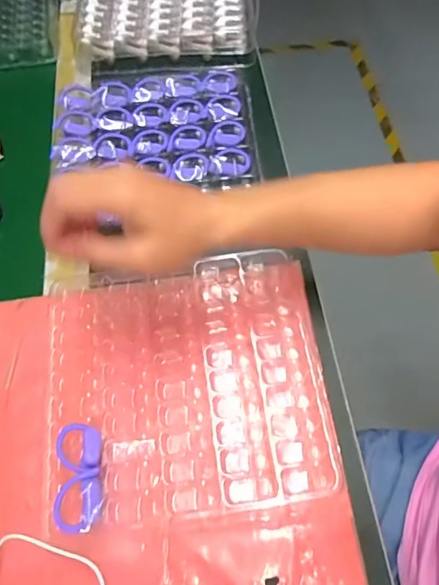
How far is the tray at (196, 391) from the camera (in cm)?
44.2
